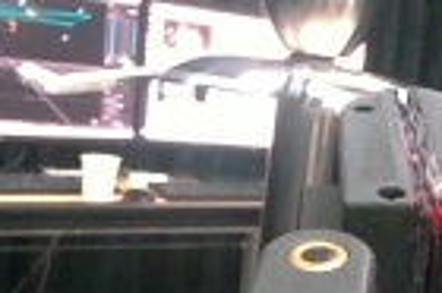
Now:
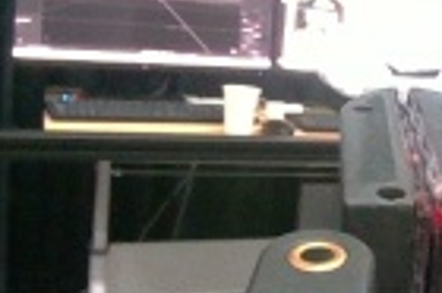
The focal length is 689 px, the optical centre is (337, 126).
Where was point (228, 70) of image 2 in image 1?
[90, 141]
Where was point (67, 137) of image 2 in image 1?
out of view
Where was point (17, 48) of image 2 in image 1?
out of view
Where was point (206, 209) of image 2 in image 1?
[67, 287]
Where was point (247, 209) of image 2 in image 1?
[112, 285]
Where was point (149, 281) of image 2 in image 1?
out of view
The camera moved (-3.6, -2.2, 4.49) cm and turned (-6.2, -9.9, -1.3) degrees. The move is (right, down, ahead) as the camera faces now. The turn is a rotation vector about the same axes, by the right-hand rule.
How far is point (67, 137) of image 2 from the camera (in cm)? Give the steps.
Match in image 1: out of view, so can't triangulate
Depth by eye ≈ 99.8 cm
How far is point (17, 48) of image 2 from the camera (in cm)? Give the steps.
Match in image 1: out of view, so can't triangulate
Depth by eye ≈ 139.9 cm
